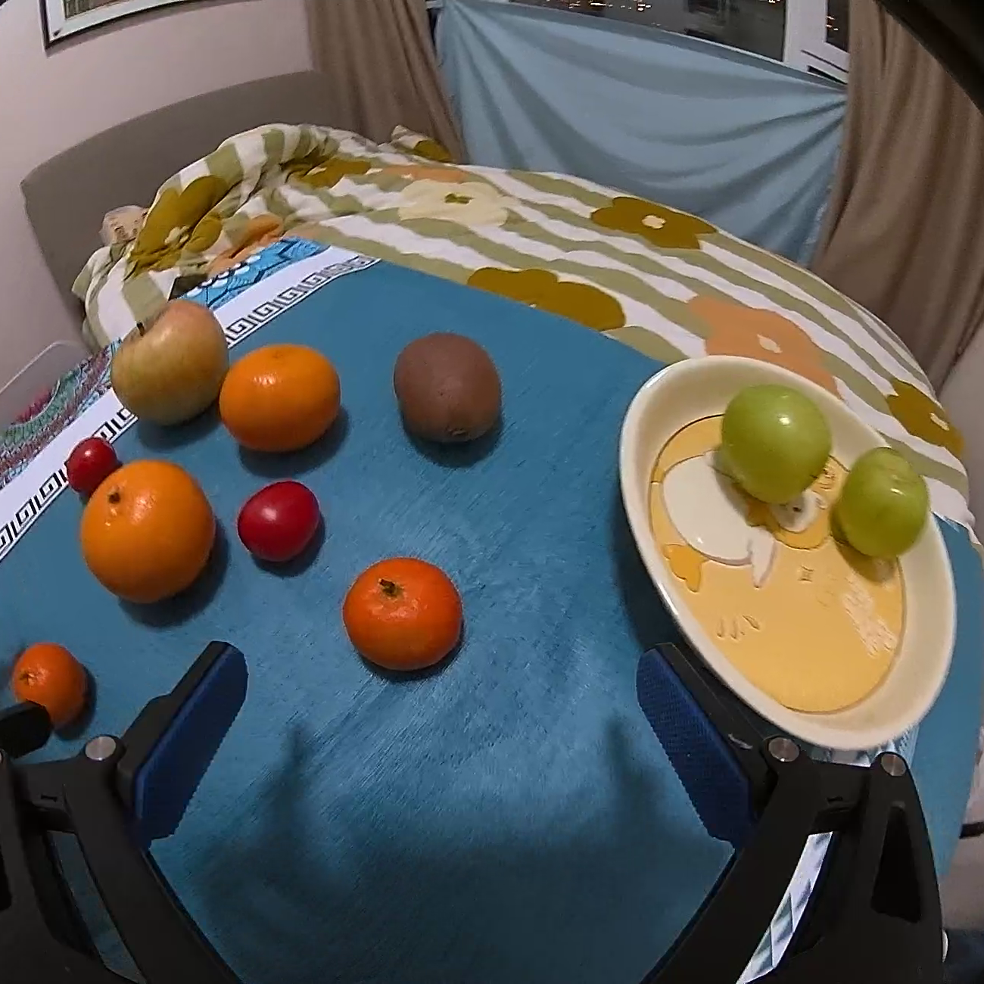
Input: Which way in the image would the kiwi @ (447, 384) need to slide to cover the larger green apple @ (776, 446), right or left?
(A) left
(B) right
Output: B
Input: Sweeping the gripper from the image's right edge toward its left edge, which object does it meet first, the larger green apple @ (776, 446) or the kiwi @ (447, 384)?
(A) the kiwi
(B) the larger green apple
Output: B
